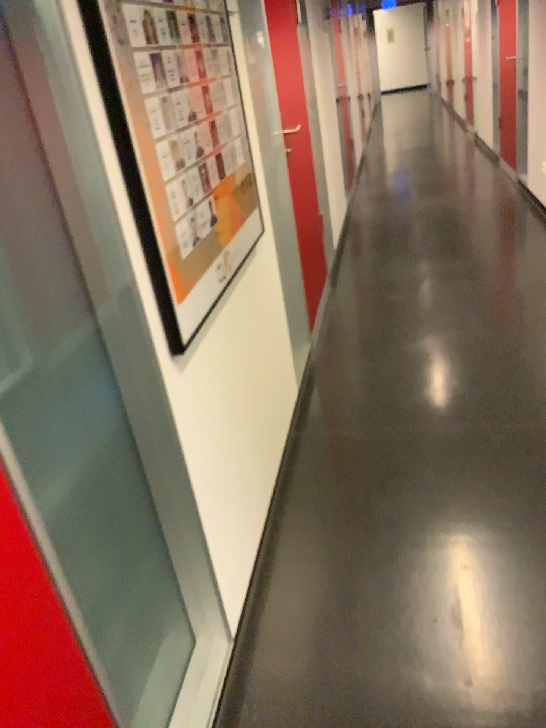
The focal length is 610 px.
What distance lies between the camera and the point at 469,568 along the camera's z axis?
1700 mm

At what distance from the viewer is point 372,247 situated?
452cm

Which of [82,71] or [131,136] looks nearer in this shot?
[82,71]

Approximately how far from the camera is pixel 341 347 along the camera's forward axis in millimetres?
3107

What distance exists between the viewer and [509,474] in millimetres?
2033

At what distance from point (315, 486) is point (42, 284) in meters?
1.38

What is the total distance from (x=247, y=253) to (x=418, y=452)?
3.15 ft

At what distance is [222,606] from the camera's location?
151 cm

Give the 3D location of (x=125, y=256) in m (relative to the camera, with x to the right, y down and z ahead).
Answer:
(-0.26, -0.18, 1.09)

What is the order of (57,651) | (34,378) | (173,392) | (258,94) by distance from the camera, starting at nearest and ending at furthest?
(57,651) < (34,378) < (173,392) < (258,94)

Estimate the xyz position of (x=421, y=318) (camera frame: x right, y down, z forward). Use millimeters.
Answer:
(800, -201, 3287)

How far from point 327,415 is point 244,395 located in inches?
32.5

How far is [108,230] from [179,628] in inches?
37.0

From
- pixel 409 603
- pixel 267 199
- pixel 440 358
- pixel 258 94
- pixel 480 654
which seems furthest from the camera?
pixel 440 358

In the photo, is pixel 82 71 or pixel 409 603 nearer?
pixel 82 71

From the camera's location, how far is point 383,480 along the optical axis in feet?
6.91

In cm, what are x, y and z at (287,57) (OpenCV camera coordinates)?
(7, -138, 283)

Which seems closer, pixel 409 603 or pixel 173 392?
pixel 173 392

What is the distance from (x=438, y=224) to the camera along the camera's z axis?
4.81 m

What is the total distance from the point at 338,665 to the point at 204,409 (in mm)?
702

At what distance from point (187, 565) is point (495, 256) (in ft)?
10.9

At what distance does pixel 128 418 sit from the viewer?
1245 millimetres

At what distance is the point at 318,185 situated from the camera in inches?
159
